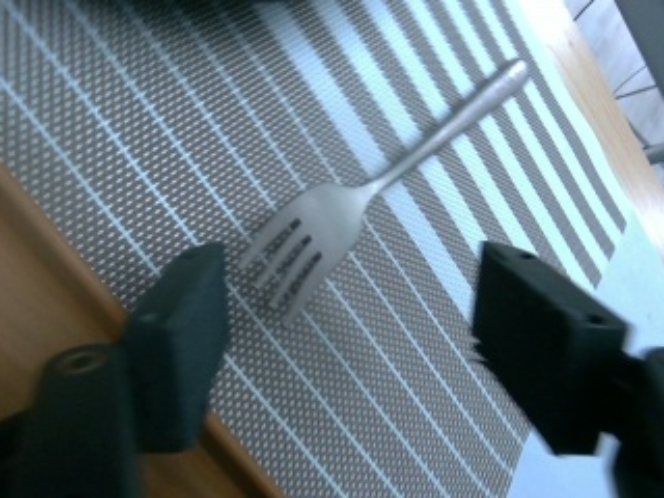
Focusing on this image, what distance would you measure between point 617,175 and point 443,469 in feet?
0.643

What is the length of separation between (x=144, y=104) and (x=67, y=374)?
0.247 ft

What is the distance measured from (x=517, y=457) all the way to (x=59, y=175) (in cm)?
17.8

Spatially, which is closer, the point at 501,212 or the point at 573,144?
the point at 501,212

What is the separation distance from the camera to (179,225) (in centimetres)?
11.2

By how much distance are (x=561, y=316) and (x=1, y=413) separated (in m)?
0.103

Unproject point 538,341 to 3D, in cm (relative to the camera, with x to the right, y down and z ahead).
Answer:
(3.5, 1.6, 7.9)

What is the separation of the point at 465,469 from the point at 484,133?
0.129 meters

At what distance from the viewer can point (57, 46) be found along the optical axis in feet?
0.333

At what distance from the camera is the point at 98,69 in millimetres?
106

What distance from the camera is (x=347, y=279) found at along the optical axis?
0.456 feet

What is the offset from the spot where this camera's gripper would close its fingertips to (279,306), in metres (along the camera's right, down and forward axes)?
(-0.018, 0.009, 0.012)

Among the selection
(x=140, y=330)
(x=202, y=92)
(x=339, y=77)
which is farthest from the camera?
(x=339, y=77)

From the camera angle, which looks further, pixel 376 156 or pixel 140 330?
pixel 376 156

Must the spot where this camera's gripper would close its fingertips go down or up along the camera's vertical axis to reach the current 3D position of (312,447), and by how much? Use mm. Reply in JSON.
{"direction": "down", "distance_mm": 48}

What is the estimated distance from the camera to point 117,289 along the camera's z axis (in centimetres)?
10.2

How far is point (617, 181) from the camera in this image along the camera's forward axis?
25.3cm

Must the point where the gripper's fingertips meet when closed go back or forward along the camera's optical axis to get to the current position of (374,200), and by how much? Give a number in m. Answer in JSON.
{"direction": "forward", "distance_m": 0.037}

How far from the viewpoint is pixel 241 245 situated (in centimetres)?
12.1

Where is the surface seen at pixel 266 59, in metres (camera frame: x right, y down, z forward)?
(-0.020, -0.057, 0.134)

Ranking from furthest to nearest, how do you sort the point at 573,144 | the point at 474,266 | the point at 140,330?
1. the point at 573,144
2. the point at 474,266
3. the point at 140,330

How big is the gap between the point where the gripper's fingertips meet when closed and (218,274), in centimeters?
3.7

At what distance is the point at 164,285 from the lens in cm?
7.6

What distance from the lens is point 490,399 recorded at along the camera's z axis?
0.552 ft

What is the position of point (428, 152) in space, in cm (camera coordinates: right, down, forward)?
(3.4, -3.5, 16.4)

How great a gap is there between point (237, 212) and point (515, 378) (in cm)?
7.8

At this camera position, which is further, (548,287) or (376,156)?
(376,156)
